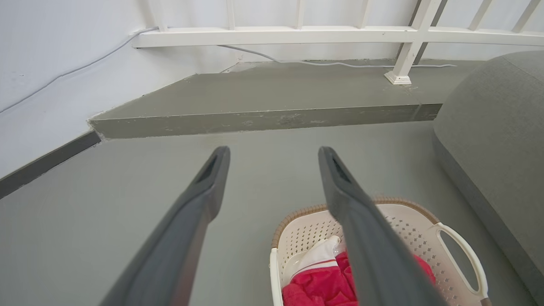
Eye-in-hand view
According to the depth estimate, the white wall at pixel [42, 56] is 44.8 centimetres from the camera.
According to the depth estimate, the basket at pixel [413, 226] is 40.7 centimetres from the camera.
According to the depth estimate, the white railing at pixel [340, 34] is 64.0 centimetres from the camera.
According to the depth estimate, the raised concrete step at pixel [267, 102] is 68.9 centimetres from the camera.
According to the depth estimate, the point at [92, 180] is 56.6 centimetres from the camera.
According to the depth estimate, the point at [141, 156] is 62.5 centimetres from the camera.
